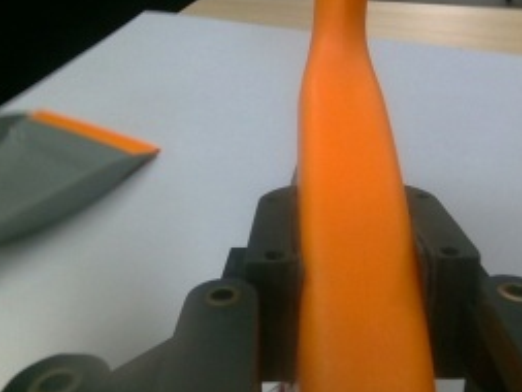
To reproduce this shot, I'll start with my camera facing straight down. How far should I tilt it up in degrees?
48
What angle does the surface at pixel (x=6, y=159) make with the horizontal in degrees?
3
